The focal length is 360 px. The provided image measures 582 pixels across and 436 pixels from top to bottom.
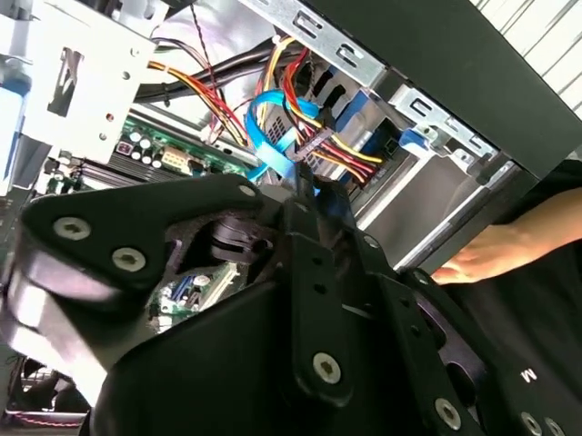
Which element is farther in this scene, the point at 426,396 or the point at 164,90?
the point at 164,90

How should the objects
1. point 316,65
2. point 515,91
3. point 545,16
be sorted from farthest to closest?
point 545,16, point 316,65, point 515,91

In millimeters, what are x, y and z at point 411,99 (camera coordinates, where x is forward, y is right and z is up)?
(166, 56, 54)

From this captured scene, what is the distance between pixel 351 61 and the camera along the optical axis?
14.9 centimetres

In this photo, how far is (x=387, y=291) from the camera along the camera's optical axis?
9.5 cm

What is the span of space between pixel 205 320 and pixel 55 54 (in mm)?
121

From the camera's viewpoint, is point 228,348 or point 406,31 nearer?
point 228,348

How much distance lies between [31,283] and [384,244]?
257 mm

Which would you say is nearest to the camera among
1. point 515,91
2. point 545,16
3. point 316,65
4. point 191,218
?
point 191,218

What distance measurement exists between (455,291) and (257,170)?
0.552 m

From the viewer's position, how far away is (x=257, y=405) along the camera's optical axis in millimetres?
61

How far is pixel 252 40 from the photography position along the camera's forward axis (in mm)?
289

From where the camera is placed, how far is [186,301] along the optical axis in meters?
0.454

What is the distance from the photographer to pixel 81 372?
6.7cm

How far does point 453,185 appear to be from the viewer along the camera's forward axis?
245 millimetres

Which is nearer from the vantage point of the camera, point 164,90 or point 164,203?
point 164,203

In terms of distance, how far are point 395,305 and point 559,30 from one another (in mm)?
400

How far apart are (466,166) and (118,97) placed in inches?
7.50

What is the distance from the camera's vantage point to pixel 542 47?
352mm

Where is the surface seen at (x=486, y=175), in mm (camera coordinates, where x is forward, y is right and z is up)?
(209, 115, 24)

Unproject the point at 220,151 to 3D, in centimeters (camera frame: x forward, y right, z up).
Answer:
(34.1, -6.6, 6.2)

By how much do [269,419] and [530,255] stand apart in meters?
0.557

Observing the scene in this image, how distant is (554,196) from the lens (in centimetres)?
51.6
